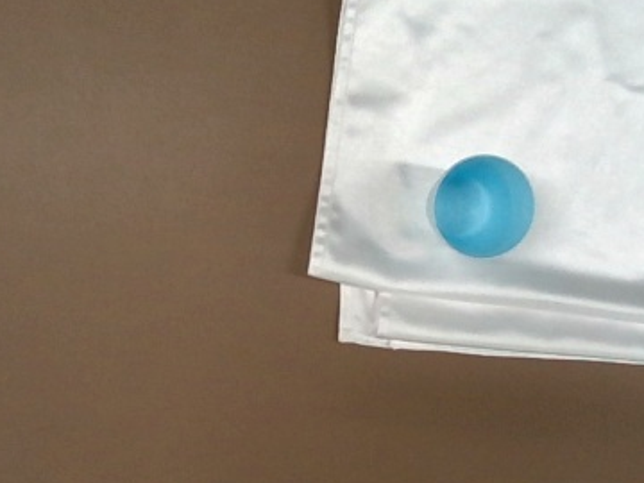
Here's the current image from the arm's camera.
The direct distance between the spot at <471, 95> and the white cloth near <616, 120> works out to 123 millimetres.
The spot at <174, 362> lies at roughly 596 millimetres from the camera.
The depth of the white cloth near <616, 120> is 592 millimetres.
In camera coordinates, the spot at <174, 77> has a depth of 585 millimetres.
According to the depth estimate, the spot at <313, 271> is 575 millimetres from the camera.
